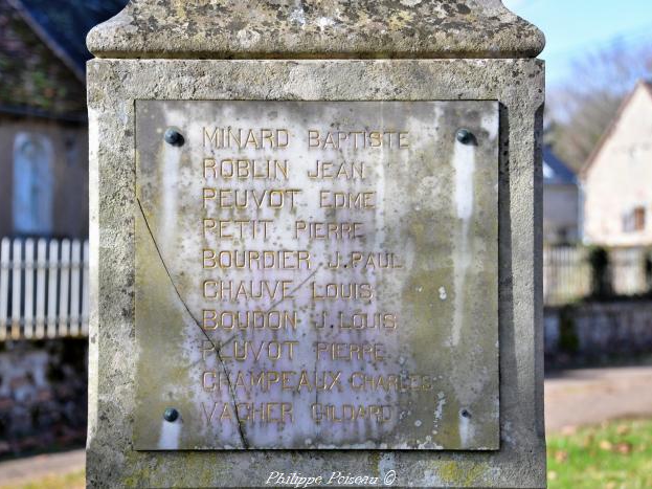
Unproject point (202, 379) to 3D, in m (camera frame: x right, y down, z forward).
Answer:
(-0.43, 0.47, 3.22)

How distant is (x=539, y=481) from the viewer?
3.23m

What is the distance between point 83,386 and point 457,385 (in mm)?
6911

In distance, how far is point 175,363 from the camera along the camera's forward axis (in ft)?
10.6

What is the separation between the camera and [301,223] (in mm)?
3231

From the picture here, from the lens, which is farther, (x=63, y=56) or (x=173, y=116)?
(x=63, y=56)

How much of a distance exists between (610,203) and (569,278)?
19620mm

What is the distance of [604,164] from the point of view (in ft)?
113

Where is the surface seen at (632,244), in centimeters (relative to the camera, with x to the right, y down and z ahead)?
(1045, 0, 3131)

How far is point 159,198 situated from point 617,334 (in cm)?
1344

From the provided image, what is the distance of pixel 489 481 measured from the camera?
3241mm

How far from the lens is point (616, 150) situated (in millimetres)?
33789

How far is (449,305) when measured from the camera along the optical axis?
322 cm

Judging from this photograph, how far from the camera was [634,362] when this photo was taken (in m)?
14.3

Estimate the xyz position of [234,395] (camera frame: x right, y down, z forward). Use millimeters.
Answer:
(-319, 528, 3226)

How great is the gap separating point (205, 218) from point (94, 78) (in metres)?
0.63

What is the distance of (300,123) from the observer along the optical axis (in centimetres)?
324

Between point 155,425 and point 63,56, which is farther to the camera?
point 63,56

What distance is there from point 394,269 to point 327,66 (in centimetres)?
75

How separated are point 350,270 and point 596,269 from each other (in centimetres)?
1379
